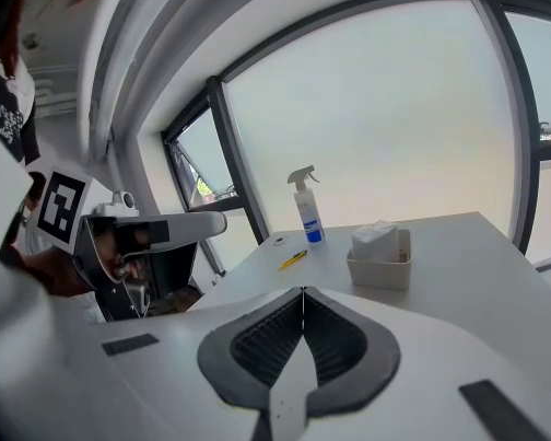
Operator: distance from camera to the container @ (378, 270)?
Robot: 10.1 in.
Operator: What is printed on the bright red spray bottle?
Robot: The spray bottle is white, not red
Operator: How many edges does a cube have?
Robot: 12 edges
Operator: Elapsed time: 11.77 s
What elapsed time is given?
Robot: 11.77 s
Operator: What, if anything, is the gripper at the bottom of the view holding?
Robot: The gripper is closed and isn't holding anything.
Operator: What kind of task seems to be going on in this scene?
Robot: Handling objects on a table
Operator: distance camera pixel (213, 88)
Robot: 35.6 in.
